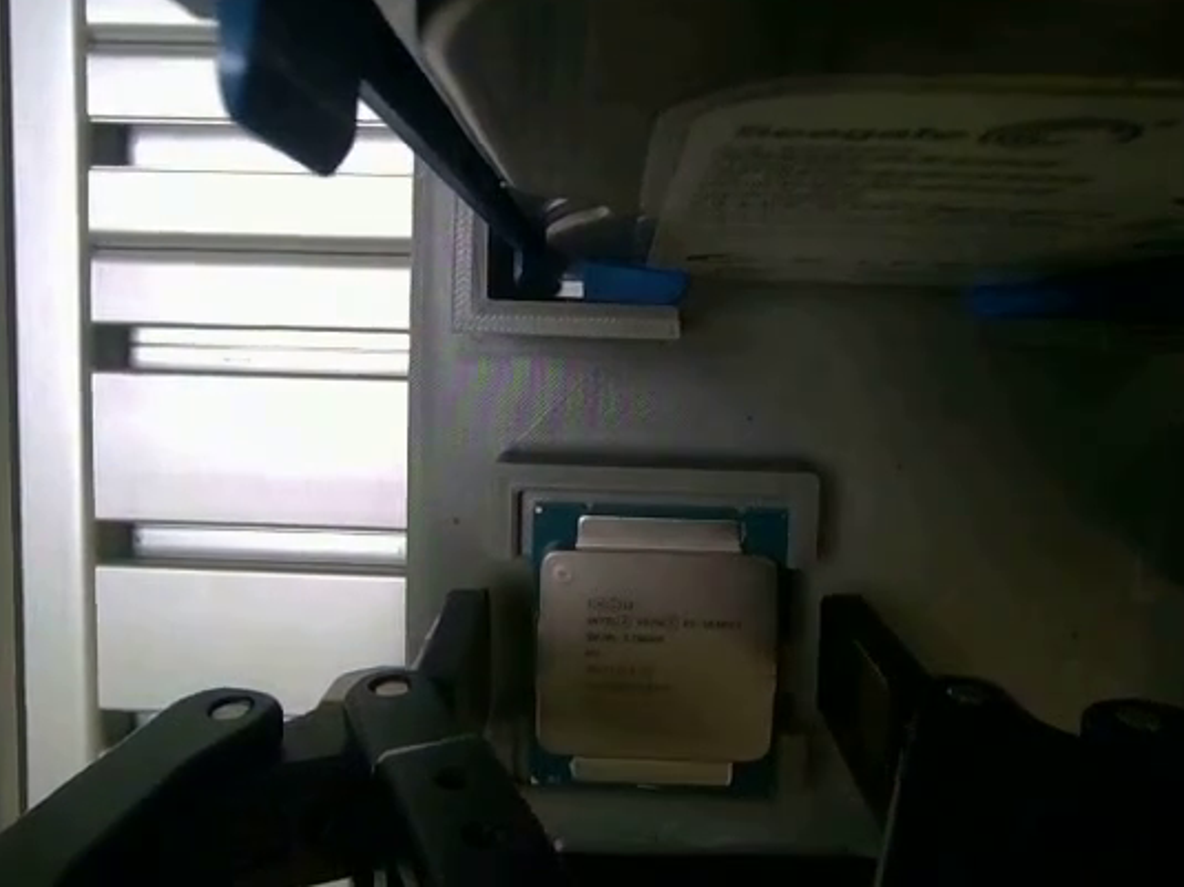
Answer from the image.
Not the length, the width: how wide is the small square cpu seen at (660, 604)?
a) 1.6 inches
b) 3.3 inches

a) 1.6 inches

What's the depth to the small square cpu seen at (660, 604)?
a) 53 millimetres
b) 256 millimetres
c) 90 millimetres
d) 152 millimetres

d) 152 millimetres

